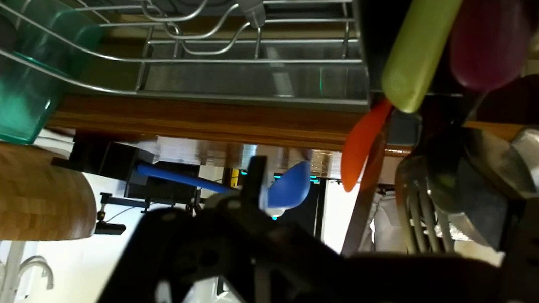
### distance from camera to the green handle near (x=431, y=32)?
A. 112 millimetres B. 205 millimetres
A. 112 millimetres

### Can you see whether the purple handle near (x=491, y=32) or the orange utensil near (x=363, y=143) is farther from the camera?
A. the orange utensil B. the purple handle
A. the orange utensil

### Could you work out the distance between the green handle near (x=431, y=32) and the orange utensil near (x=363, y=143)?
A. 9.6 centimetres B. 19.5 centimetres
A. 9.6 centimetres

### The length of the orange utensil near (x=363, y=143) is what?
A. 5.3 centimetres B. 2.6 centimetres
A. 5.3 centimetres

